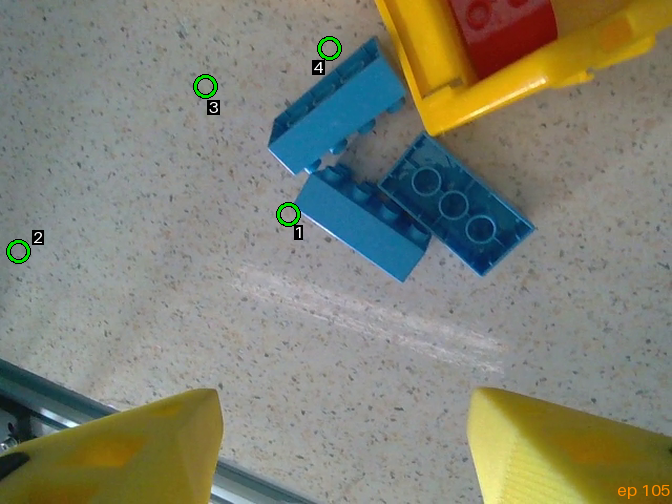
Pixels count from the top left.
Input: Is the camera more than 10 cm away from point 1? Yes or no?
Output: Yes
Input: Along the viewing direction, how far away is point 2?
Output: 31.2 cm
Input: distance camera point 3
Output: 22.6 cm
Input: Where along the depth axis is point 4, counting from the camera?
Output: 20.0 cm
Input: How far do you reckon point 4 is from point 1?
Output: 8.8 cm
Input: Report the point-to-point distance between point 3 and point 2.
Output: 21.2 cm
